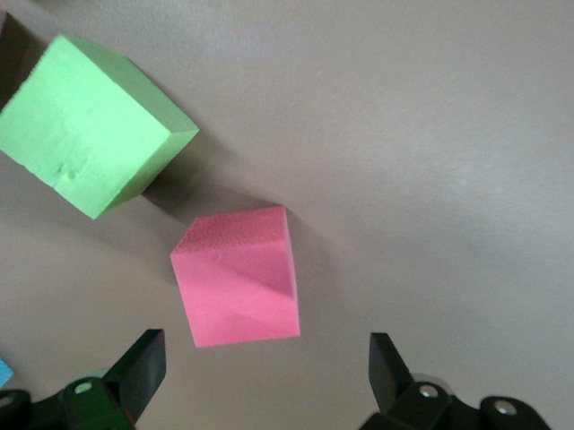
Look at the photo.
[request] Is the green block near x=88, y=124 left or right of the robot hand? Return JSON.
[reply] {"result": "left"}
